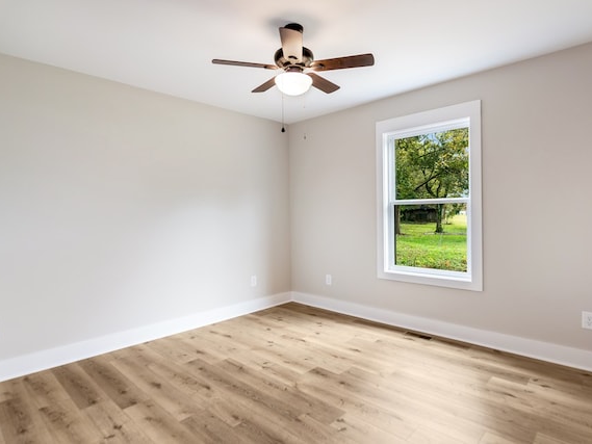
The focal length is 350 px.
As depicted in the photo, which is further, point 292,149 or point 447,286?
point 292,149

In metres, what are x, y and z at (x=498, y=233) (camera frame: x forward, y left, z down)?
(3.02, -1.77, 0.10)

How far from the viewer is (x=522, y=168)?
113 inches

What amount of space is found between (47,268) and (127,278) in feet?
2.11

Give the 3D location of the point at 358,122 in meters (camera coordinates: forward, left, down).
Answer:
(4.02, -0.72, -1.15)

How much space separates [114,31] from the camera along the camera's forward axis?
2.41m

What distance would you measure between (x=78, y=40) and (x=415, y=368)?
3.47m

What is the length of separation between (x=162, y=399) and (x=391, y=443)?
4.84 ft

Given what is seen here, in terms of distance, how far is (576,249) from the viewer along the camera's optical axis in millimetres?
2635

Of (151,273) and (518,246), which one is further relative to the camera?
(151,273)

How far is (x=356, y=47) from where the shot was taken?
2.63m

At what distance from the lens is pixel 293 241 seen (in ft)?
15.9

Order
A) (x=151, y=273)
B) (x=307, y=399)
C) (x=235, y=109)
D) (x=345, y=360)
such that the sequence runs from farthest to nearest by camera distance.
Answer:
(x=235, y=109), (x=151, y=273), (x=345, y=360), (x=307, y=399)

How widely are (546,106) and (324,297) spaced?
3.04 m

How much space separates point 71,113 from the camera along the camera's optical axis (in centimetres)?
302

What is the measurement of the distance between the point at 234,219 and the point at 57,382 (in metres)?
2.25

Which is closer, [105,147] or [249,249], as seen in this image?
[105,147]

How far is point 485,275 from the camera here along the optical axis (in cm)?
311

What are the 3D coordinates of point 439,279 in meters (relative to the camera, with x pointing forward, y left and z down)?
(3.40, -1.41, 0.56)

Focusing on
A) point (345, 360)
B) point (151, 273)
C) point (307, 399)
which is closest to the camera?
point (307, 399)

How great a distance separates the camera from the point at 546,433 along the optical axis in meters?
1.88

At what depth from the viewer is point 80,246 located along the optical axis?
306 cm

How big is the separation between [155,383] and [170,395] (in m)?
0.25
